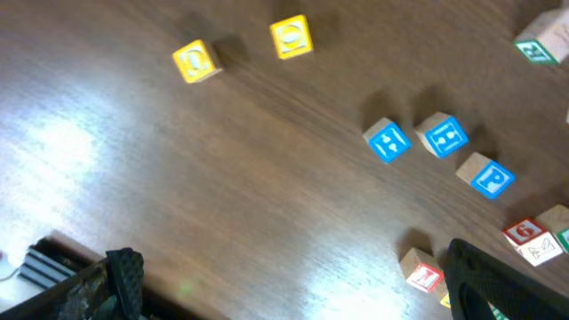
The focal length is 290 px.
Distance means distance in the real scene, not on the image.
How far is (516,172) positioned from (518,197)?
0.100 feet

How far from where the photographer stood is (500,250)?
1.083 ft

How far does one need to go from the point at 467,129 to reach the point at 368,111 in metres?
0.103

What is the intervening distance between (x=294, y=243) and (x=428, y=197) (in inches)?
6.45

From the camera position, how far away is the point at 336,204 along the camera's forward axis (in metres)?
0.334

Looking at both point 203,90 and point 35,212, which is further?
point 35,212

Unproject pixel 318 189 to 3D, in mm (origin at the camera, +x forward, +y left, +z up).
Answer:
(331, -39, -33)

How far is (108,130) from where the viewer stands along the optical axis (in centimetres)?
33.4

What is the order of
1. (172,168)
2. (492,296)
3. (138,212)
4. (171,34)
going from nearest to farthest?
(492,296), (171,34), (172,168), (138,212)

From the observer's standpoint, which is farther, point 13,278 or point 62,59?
point 13,278

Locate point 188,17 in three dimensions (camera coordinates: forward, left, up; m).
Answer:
(0.289, 0.097, 0.145)

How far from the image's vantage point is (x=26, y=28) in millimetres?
308

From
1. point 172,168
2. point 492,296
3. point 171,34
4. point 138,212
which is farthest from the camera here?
point 138,212

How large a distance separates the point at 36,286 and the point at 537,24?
0.649 meters

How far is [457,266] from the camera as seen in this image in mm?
86

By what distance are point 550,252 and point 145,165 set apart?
1.477 feet

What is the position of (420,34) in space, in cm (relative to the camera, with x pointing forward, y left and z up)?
(27.4, -12.9, 12.1)

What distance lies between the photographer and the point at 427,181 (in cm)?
31.5

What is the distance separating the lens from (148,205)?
0.359 m

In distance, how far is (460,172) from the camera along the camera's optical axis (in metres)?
0.303

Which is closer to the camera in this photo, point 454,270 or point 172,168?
point 454,270

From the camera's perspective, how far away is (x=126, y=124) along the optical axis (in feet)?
1.082

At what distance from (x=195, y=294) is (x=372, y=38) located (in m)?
0.385
